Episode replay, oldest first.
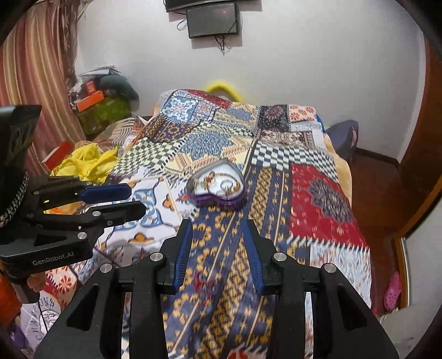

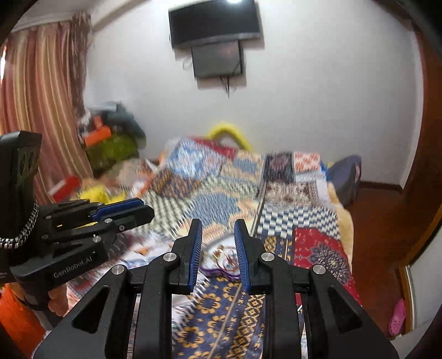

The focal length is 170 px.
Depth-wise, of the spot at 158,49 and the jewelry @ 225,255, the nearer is the jewelry @ 225,255.
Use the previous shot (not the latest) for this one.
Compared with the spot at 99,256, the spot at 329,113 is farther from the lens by 95.1 cm.
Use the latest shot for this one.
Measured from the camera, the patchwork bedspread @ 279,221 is 38.8 cm away.
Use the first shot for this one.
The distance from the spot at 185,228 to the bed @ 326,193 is 28.1 cm.
